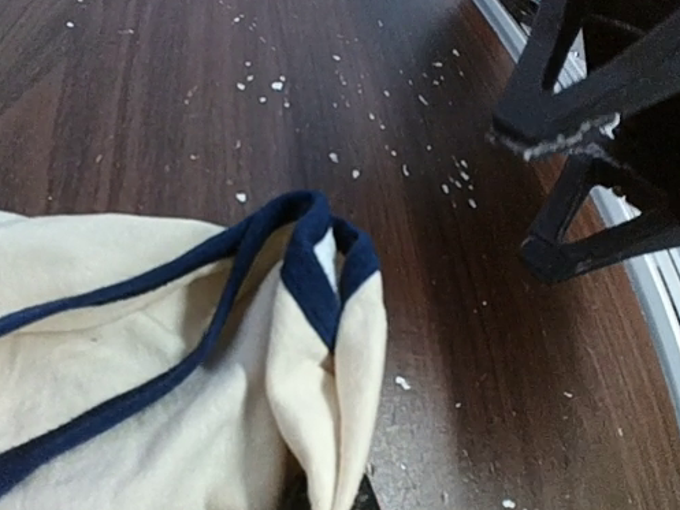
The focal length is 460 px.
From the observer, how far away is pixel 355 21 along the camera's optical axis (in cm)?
23.3

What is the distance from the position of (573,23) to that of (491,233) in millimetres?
90

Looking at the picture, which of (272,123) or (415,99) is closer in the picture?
(272,123)

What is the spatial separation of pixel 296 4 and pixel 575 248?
0.597 ft

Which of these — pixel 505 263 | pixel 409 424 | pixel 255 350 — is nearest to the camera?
pixel 255 350

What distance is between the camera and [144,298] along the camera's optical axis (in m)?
0.099

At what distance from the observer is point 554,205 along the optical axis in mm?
154

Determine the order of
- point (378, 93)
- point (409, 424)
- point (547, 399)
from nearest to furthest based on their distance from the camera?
point (409, 424) < point (547, 399) < point (378, 93)

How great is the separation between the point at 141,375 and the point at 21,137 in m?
0.087

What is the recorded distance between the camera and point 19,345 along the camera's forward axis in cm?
8.0

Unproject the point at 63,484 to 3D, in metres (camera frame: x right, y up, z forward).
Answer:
(-0.054, -0.045, 0.071)

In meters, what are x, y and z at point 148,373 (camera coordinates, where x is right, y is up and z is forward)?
(-0.041, -0.026, 0.092)

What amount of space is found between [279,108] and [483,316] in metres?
0.105

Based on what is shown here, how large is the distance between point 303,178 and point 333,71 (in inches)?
2.80

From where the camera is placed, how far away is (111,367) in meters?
0.089

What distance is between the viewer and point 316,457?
7.6cm

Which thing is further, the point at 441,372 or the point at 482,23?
the point at 482,23

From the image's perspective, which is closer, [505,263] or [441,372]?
[441,372]

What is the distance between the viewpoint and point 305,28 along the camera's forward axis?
0.207 metres

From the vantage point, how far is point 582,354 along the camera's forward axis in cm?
16.3

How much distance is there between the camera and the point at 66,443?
75 mm

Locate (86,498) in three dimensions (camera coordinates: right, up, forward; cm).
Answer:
(-4.9, -4.7, 7.2)
